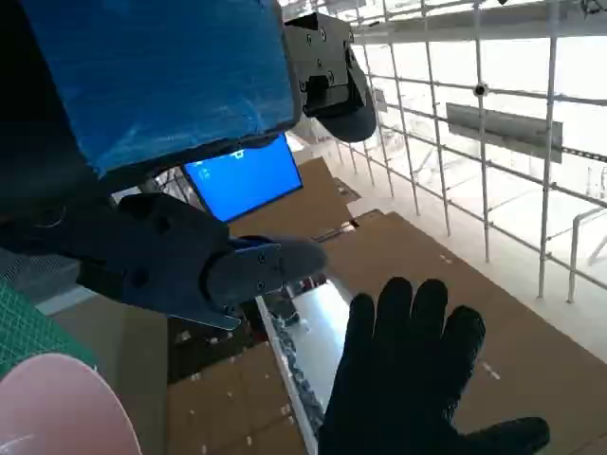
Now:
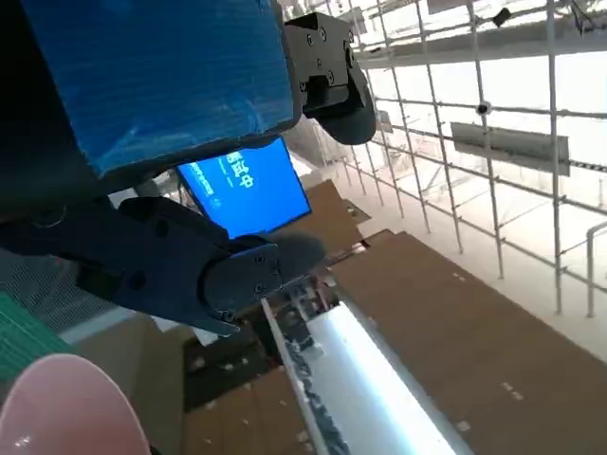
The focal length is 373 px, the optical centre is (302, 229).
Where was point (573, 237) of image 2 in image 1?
[559, 224]
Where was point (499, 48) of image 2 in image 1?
[501, 27]
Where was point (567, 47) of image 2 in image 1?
[569, 29]
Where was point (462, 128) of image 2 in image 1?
[457, 109]
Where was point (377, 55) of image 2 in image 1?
[376, 30]
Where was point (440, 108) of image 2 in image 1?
[437, 88]
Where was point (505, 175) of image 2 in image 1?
[497, 160]
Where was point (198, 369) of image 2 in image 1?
[184, 342]
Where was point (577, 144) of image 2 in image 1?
[571, 130]
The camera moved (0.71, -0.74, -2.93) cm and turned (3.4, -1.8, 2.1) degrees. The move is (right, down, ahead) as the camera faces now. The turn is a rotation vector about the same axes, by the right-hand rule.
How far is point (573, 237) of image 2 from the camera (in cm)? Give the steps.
Same point in image 1: (559, 224)
Lens distortion: small
Corrected for the turn = (559, 224) rotated by (-3.4, 1.8, -2.1) degrees = (577, 236)
Disparity in x = 577 - 573 = 4 px, too small to triangulate
Depth by eye ~ 279.6 cm
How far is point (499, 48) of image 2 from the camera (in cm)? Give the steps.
Same point in image 1: (501, 27)
Lens distortion: small
Corrected for the turn = (501, 27) rotated by (-3.4, 1.8, -2.1) degrees = (503, 44)
Disparity in x = 503 - 499 = 4 px, too small to triangulate
Depth by eye ~ 261.4 cm
